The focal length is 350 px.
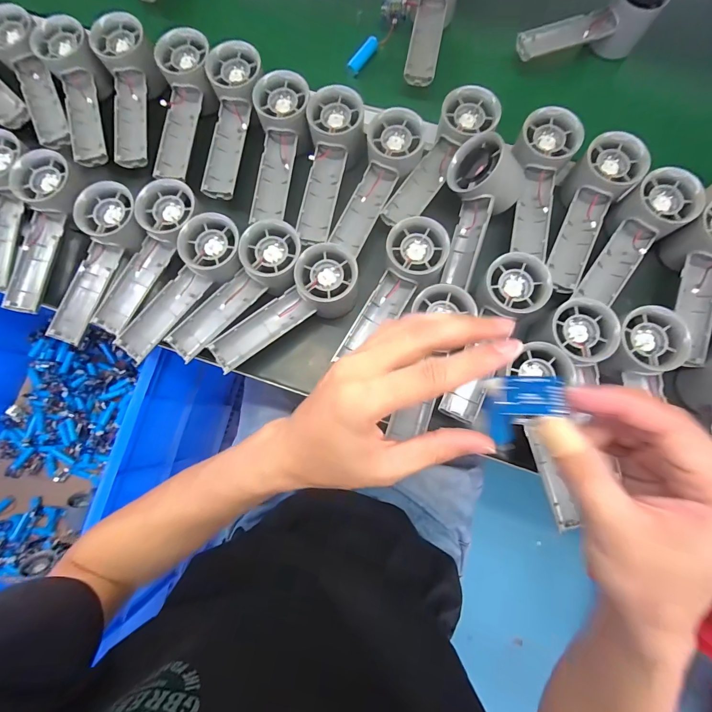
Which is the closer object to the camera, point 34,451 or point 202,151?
point 202,151

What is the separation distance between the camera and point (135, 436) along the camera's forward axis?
47.2 centimetres

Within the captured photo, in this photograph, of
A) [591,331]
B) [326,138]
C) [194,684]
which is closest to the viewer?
[194,684]

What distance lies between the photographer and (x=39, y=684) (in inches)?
7.82

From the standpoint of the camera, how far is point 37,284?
1.175ft

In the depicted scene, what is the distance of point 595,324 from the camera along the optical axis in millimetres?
314

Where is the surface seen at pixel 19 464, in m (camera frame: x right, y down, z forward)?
(-0.681, 0.220, 0.716)

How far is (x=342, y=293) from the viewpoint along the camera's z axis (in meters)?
0.32

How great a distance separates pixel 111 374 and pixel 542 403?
842mm

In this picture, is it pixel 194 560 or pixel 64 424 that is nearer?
pixel 194 560

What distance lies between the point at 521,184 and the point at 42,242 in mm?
495

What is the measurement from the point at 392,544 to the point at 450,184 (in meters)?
0.40

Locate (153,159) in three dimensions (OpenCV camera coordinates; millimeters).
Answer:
(-217, -211, 378)

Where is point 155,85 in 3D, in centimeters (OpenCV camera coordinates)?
(-23.0, -31.0, 40.6)

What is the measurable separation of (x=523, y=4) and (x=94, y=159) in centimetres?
52.8

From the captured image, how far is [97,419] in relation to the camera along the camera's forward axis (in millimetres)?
738

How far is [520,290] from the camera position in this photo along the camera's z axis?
1.069ft

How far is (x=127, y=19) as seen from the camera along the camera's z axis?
37.2 cm

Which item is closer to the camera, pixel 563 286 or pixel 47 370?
pixel 563 286

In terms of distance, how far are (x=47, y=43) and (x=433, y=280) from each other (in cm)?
47.9

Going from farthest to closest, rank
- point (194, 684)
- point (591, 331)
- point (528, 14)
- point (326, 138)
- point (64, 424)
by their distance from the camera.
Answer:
point (64, 424), point (528, 14), point (326, 138), point (591, 331), point (194, 684)

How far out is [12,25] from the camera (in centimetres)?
38.5

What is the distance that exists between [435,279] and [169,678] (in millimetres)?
352
